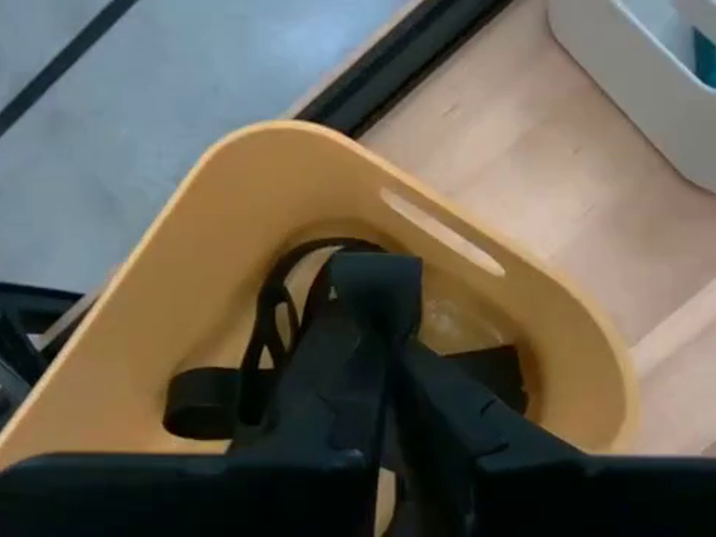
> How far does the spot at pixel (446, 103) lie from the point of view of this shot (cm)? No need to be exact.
Looks like 22 centimeters.
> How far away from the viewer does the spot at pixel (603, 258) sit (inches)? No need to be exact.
The spot at pixel (603, 258) sits about 8 inches away.
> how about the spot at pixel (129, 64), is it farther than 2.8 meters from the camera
no
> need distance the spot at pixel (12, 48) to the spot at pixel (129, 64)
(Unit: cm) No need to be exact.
Close to 44 centimeters.
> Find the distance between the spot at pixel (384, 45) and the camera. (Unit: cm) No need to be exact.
Estimated at 21 centimeters.
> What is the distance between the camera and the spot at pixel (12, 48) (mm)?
1416 millimeters, roughly.
